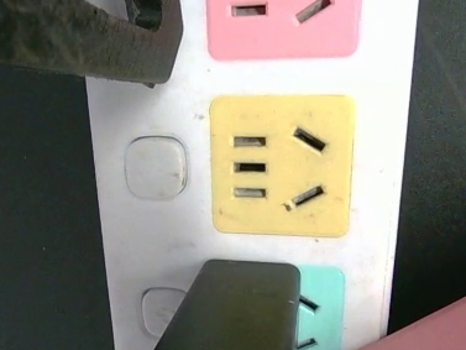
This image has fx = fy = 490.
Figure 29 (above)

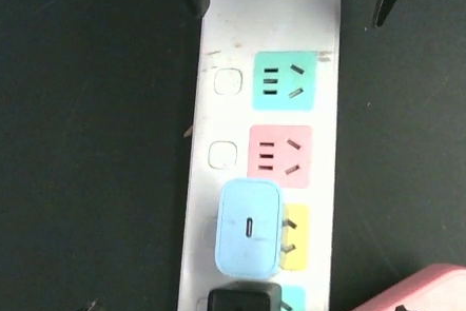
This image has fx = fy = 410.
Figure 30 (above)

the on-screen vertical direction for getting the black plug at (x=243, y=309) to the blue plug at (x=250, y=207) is up
